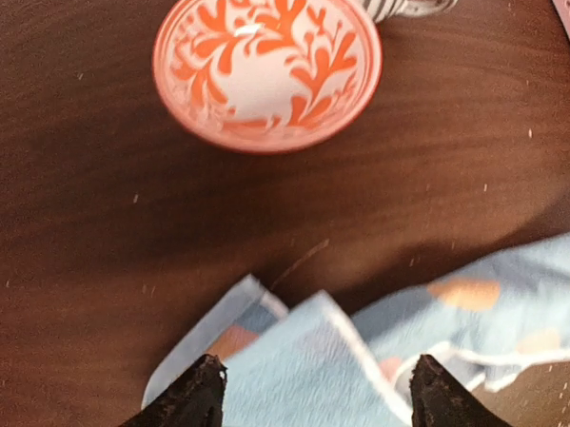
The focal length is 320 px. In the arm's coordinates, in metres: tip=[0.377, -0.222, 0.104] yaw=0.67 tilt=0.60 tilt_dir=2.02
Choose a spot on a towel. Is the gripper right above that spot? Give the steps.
Towel: at (309, 365)
Where the gripper would land: (298, 332)
Offset right in the image ≈ 0.006 m
Offset up in the image ≈ -0.019 m
Image right, in the arm's axes = (cos(yaw), sin(yaw)) = (cos(0.67), sin(0.67)) = (0.784, 0.621)
Image up, in the arm's axes = (-sin(yaw), cos(yaw)) = (-0.621, 0.784)
Move = offset right * image right + offset up * image up = 0.006 * (0.784, 0.621) + (-0.019) * (-0.621, 0.784) = (0.017, -0.011) m
Target = tip + move = (0.377, -0.222) + (0.017, -0.011) = (0.394, -0.233) m
Distance to move = sqrt(0.017^2 + (-0.011)^2) = 0.02025 m
Lined up (within 0.02 m)? 0.02025 >= 0.02, so no
